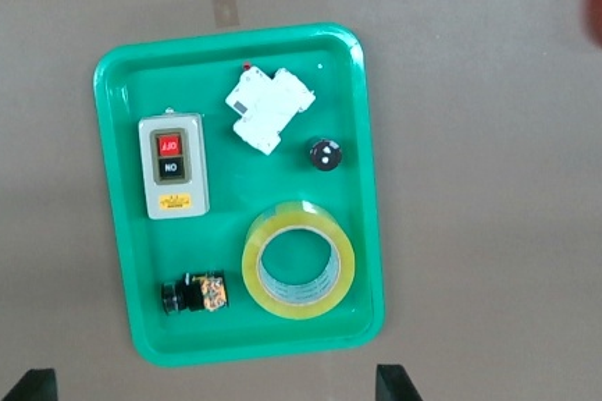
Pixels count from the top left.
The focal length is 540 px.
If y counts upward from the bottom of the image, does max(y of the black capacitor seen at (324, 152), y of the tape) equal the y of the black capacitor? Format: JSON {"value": "yes"}
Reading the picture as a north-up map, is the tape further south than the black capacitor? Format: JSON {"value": "yes"}
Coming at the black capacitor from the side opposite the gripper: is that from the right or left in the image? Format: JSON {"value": "right"}
